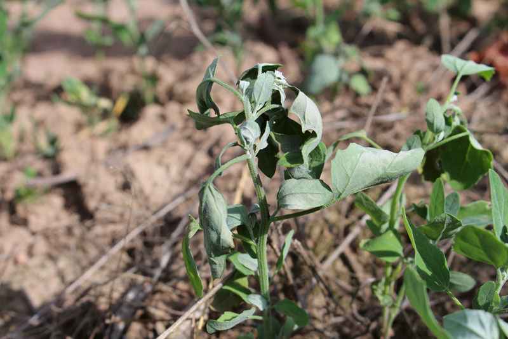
<question>the green stem at (x=395, y=308) how wide</question>
<answer>5 millimeters.</answer>
<question>whats closer to the camera the plant stem at (x=396, y=200) or the broad green leaf at (x=214, y=228)</question>
<answer>The broad green leaf.</answer>
<question>The dry stick at (x=105, y=259) or the green stem at (x=395, y=308): which one is nearer the camera?</question>
<answer>The green stem.</answer>
